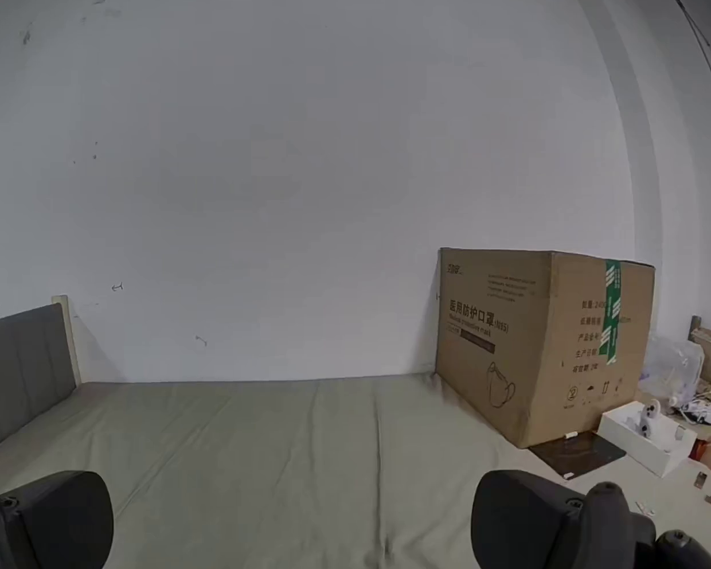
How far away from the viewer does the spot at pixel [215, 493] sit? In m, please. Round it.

roughly 0.51 metres

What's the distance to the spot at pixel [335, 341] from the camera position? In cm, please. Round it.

roughly 121 centimetres

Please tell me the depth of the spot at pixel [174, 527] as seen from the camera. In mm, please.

roughly 395 millimetres

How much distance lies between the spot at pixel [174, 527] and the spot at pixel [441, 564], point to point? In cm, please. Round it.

roughly 46 centimetres

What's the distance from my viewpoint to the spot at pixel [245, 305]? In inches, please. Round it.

roughly 44 inches

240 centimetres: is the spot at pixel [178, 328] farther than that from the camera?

no

